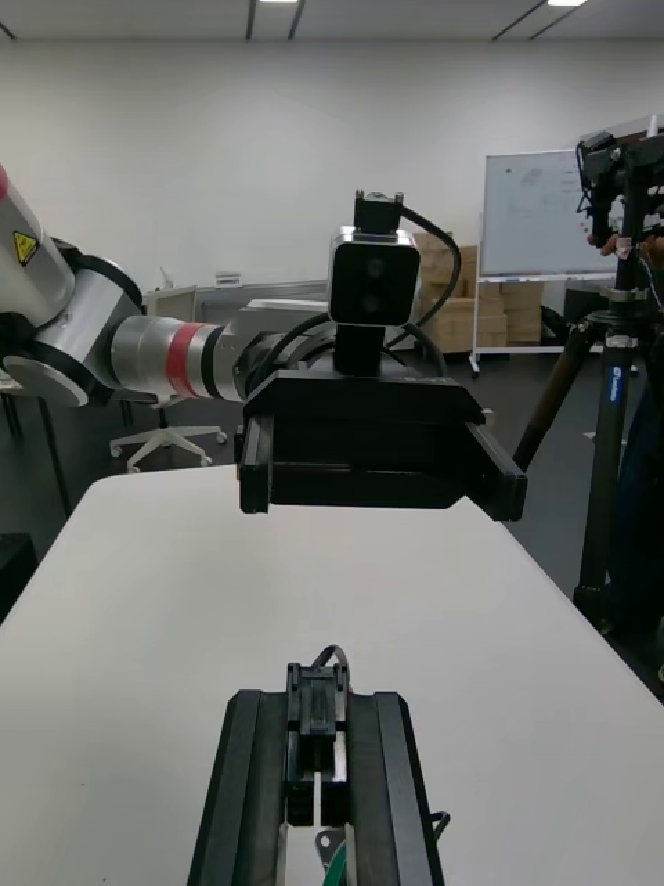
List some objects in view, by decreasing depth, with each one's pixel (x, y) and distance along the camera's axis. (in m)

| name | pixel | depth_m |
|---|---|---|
| cardboard box | [435, 266] | 4.991 |
| cardboard box | [522, 302] | 4.952 |
| cardboard box | [487, 291] | 4.851 |
| whiteboard | [533, 226] | 4.161 |
| white office chair | [180, 303] | 3.018 |
| black tripod | [634, 317] | 0.903 |

